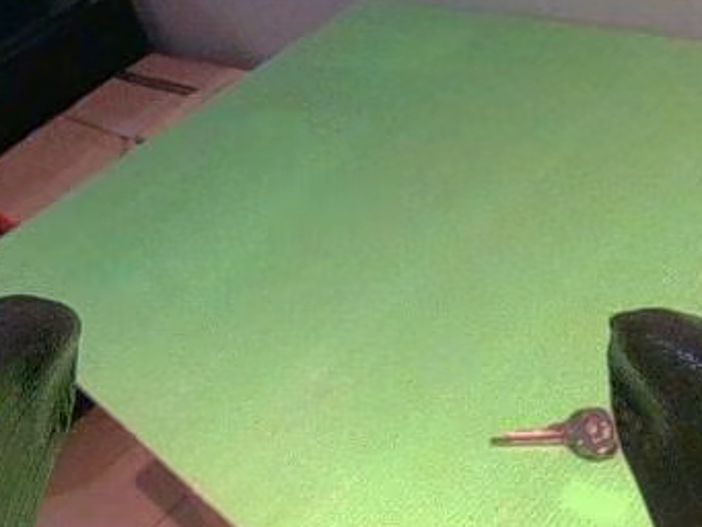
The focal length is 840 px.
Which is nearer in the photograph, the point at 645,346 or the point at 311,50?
the point at 645,346

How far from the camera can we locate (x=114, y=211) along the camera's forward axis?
606mm

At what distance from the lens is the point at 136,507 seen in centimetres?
104.7

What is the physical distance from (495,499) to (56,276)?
338 millimetres

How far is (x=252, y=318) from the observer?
47.8cm

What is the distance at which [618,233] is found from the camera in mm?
462

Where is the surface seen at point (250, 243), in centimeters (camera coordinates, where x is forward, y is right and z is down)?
(53.3, -6.5, -1.2)

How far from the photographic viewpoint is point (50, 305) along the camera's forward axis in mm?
95

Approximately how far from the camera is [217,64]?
0.96 meters

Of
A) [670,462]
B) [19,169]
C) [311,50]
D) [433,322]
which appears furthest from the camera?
[19,169]

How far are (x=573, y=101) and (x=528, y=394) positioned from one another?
25.1 cm

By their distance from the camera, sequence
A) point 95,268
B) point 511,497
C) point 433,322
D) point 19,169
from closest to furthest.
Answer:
point 511,497
point 433,322
point 95,268
point 19,169

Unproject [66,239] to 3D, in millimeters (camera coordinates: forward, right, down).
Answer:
(591, -206, -17)

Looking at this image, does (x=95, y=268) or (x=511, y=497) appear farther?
(x=95, y=268)

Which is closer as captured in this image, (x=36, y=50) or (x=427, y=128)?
(x=427, y=128)

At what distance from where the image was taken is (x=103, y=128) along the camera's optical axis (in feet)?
3.02

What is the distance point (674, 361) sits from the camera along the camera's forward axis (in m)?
0.09

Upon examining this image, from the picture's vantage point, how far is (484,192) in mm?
518

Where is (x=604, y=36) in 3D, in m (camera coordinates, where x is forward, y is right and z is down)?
(0.623, 0.181, -0.164)

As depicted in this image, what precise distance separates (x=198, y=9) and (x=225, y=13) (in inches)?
1.84

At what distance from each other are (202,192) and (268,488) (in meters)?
0.27

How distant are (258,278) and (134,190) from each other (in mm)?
171

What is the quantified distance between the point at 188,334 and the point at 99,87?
0.62 m
